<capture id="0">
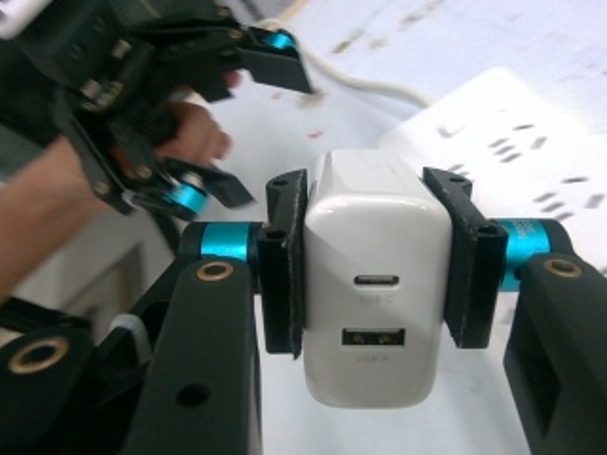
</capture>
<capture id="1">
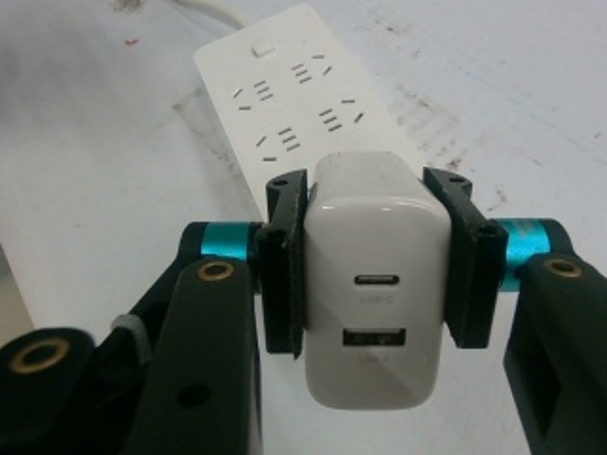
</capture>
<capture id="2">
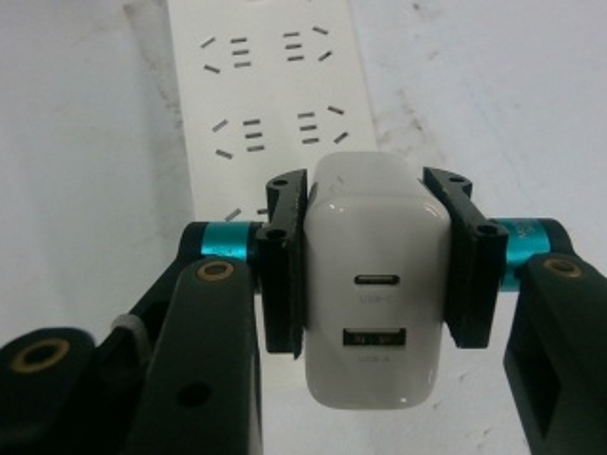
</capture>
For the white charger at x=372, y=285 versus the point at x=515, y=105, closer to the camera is the white charger at x=372, y=285.
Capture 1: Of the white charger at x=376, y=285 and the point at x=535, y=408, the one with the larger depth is the white charger at x=376, y=285.
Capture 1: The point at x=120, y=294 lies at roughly 9.4 inches from the camera.
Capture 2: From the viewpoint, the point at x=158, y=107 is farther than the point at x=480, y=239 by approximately 5.6 inches.
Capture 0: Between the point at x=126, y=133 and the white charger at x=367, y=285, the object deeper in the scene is the point at x=126, y=133.
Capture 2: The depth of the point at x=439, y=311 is 3.6 inches.
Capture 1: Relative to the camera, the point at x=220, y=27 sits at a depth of 13.0 inches.
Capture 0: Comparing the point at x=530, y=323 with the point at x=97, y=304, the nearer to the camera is the point at x=530, y=323.
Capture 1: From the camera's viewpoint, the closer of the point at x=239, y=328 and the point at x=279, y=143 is the point at x=239, y=328.
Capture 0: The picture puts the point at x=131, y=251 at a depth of 66.6 inches.
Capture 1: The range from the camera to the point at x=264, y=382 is 8.0 inches.
